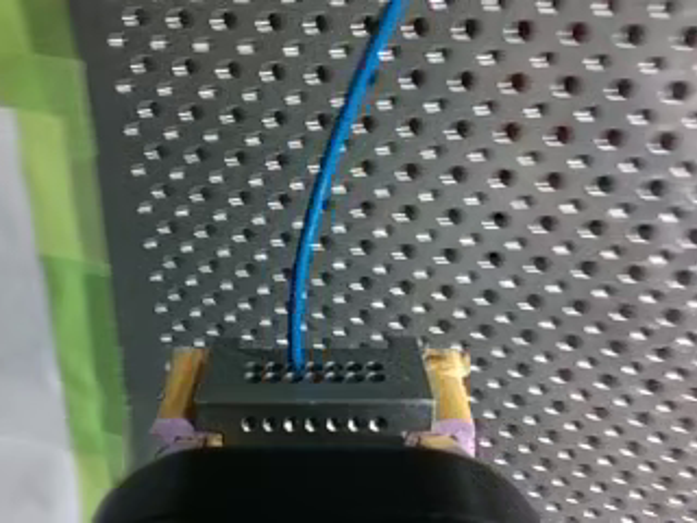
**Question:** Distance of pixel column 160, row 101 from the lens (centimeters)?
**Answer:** Roughly 29.8 cm.

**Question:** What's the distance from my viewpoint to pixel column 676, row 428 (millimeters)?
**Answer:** 335 mm.

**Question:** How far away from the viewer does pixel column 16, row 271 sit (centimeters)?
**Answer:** Roughly 36.3 cm from the viewpoint.

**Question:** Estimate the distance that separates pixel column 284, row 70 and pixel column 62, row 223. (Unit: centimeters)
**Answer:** About 14.8 cm, straight-line.

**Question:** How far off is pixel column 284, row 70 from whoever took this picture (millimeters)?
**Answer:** Pixel column 284, row 70 sits about 286 mm away.

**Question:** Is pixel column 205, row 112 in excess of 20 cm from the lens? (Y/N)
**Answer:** Y

